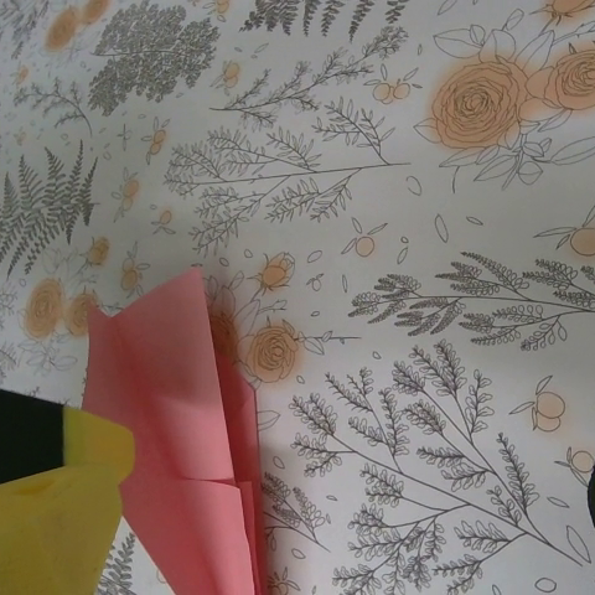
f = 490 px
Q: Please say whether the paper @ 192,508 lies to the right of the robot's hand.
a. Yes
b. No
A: b.
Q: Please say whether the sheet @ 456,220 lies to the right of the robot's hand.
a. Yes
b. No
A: a.
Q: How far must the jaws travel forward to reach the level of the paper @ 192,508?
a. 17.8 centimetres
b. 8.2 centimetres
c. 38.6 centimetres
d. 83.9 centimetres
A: b.
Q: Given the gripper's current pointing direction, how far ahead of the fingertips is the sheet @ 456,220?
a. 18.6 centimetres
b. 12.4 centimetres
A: b.
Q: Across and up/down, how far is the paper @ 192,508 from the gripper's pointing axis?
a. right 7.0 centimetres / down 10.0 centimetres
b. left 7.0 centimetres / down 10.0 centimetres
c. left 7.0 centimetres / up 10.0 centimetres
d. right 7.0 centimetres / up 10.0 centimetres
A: b.
